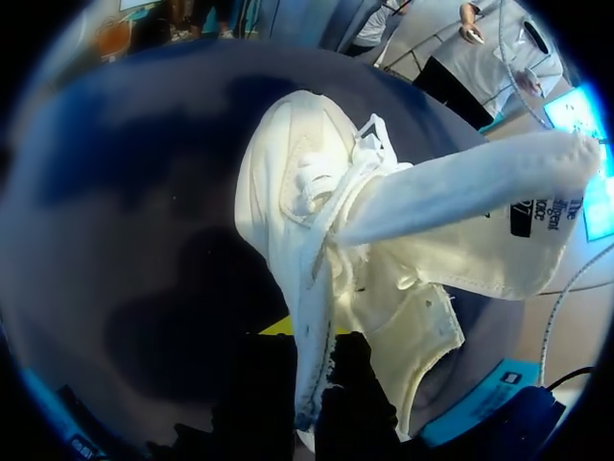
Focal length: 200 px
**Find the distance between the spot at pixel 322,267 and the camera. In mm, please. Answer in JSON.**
{"estimate_mm": 75}

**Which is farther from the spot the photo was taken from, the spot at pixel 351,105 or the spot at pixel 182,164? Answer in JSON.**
{"estimate": "spot at pixel 351,105"}

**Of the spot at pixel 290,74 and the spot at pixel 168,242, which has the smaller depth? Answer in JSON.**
{"estimate": "spot at pixel 168,242"}

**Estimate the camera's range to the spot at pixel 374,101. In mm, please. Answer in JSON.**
{"estimate_mm": 240}

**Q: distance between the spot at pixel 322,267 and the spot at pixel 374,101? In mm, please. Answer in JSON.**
{"estimate_mm": 284}

